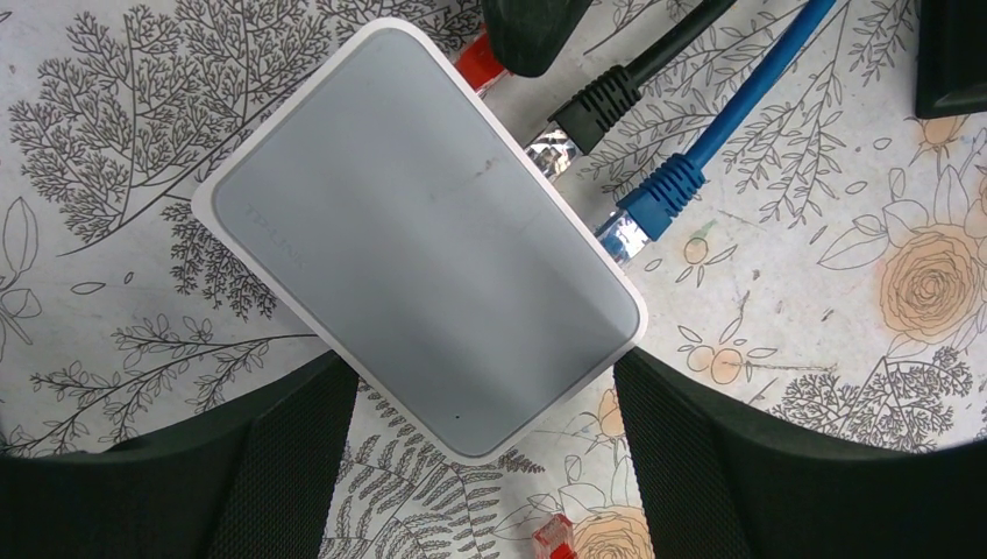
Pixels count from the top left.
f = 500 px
1. Let's figure out how wide the white switch is. Give it in centimeters.
6.9 centimetres
2. What's the span of the white switch along its longest direction (centimeters)?
10.2 centimetres
3. Camera-to-white switch range (centimeters)?
12.3 centimetres
